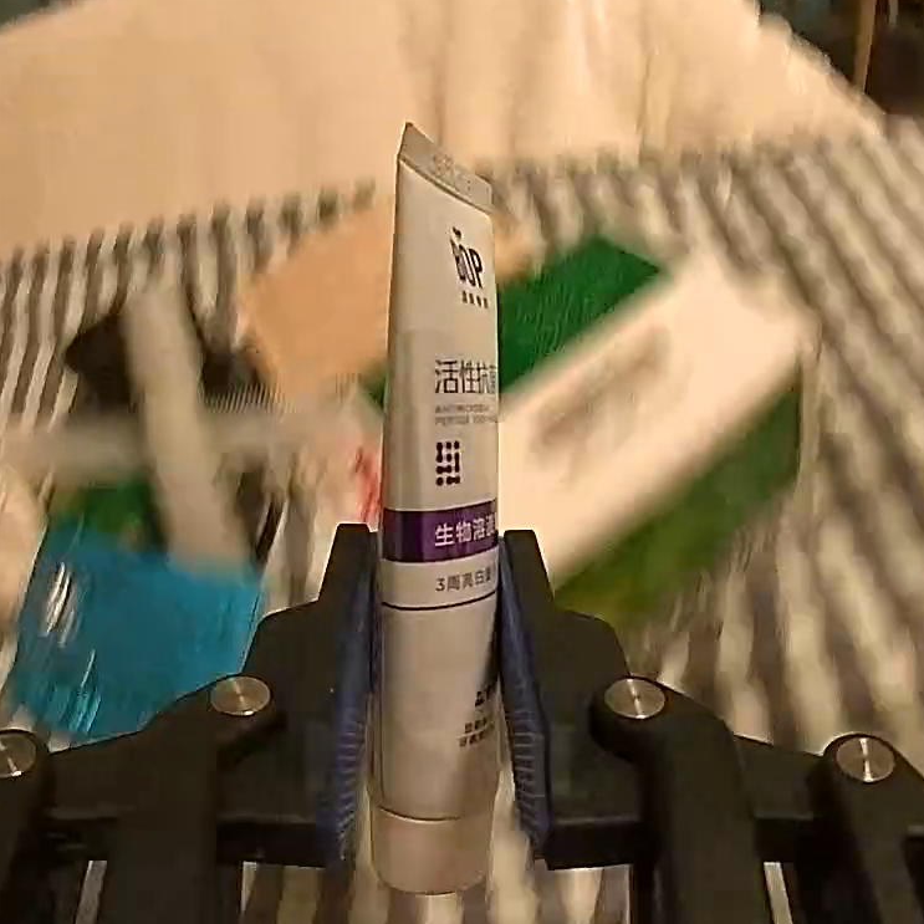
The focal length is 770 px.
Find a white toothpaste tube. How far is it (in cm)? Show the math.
Position in the image: (443, 389)
Edges: (381, 513), (499, 516)
Size in pixels = √((499 − 381)² + (516 − 513)²) = 118 px
Physical size ≈ 1.6 cm
Depth = focal length × physical size ÷ size in pixels = 770 × 1.6 ÷ 118 = 10.4 cm
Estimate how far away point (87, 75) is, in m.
0.459
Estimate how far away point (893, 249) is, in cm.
25.2
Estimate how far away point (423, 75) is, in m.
0.427
